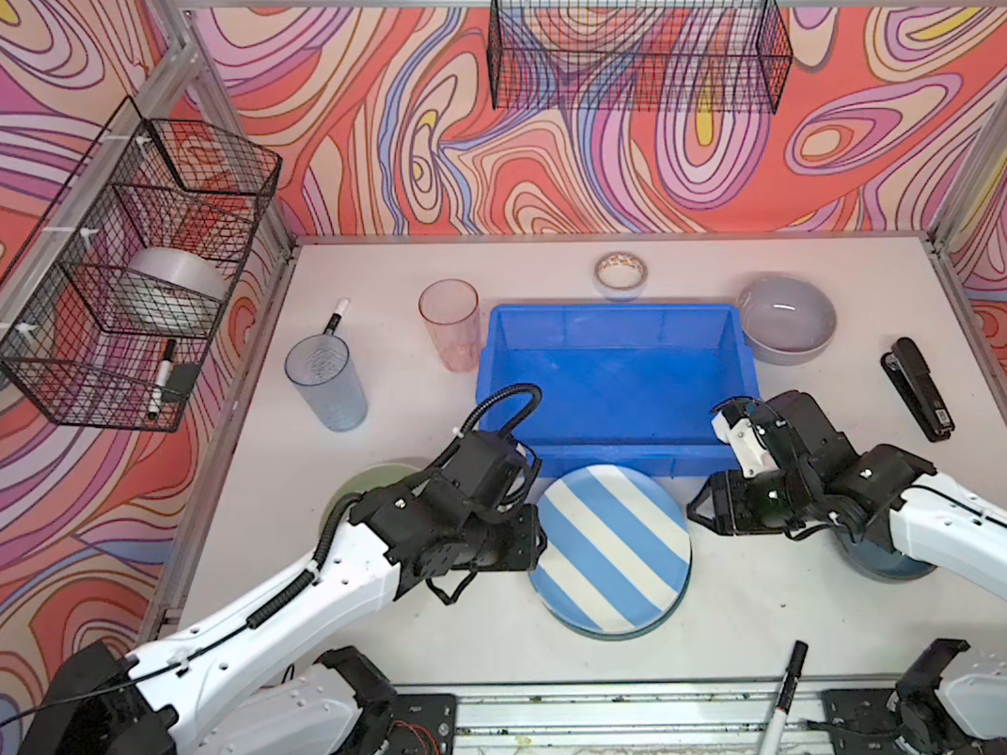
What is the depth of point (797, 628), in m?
0.83
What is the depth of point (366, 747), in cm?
65.8
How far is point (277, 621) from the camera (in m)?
0.47
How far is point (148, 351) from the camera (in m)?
0.76
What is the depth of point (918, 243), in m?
1.25
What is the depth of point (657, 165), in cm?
117.5
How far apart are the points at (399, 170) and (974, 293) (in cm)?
102.6
